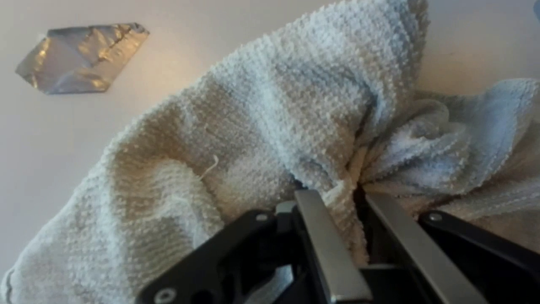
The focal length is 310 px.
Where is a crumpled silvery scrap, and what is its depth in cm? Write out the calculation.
Location: (84, 59)
Opposite edges: (17, 65), (132, 56)
Apparent span = √((132 - 17)² + (65 - 56)²) = 115 px
True span ≈ 6.4 cm
Depth = focal length × true span / apparent span = 310 × 6.4 / 115 = 17.3 cm
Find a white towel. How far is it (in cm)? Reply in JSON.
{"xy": [253, 118], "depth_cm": 14.1}
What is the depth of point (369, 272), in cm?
7.8
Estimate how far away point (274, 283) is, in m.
0.127
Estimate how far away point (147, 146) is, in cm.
14.0
